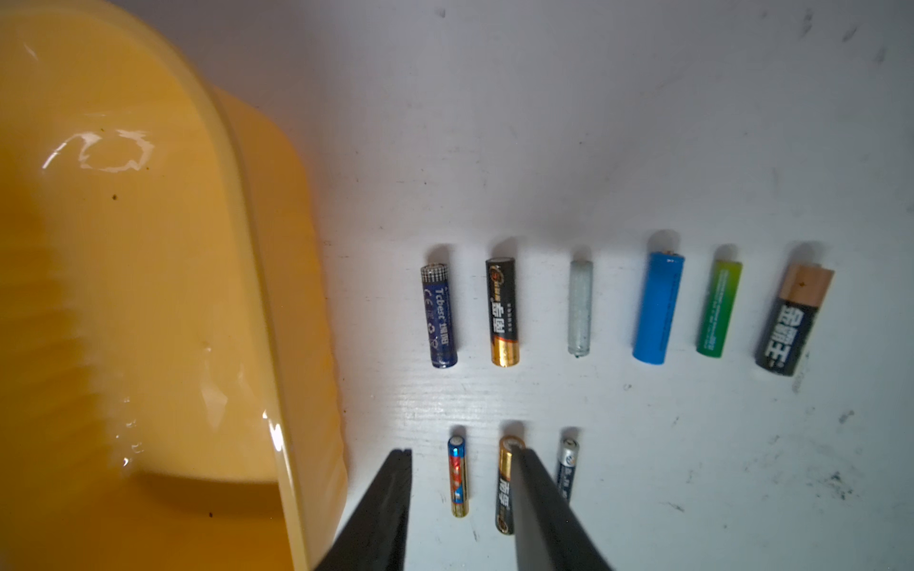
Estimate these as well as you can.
What is the Euclidean distance from the gripper fingertips to the black-and-copper battery @ (500, 266), in cm? Digits only. Answer: 7.9
